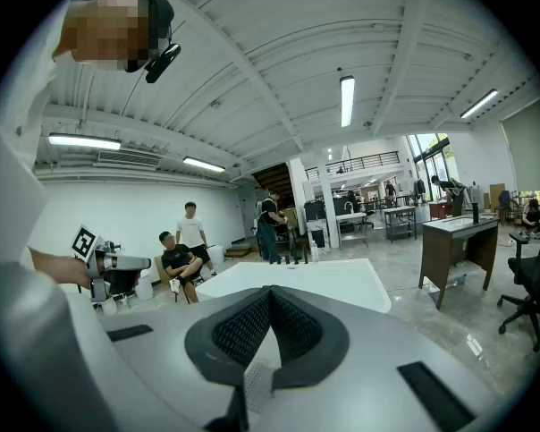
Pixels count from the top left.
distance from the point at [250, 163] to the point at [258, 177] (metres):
0.82
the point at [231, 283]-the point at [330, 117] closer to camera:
point at [231, 283]
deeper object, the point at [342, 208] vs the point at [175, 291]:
point at [342, 208]
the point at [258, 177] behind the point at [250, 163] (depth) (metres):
0.75
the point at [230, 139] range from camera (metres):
2.79
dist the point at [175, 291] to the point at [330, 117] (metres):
3.99
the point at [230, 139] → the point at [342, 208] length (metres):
3.24
